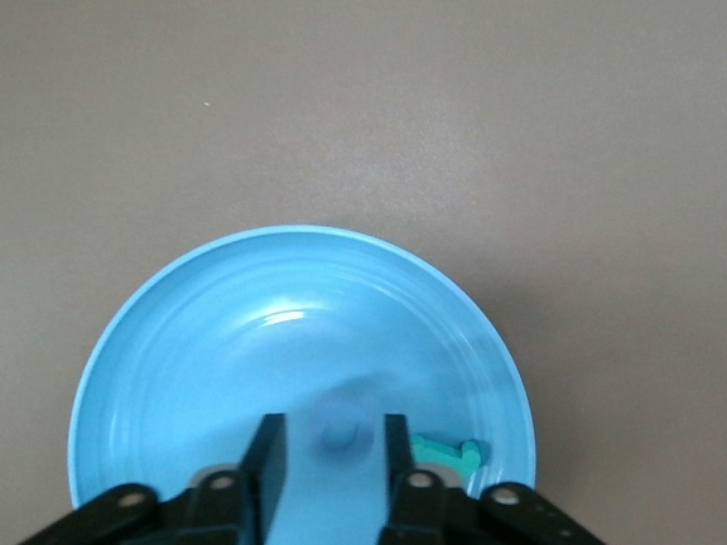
Query: The blue plate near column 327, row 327: how do the jaws need to move on all three axes to get there?
Result: 0.6cm to the left, 2.4cm up and 6.3cm forward in the hand's frame.
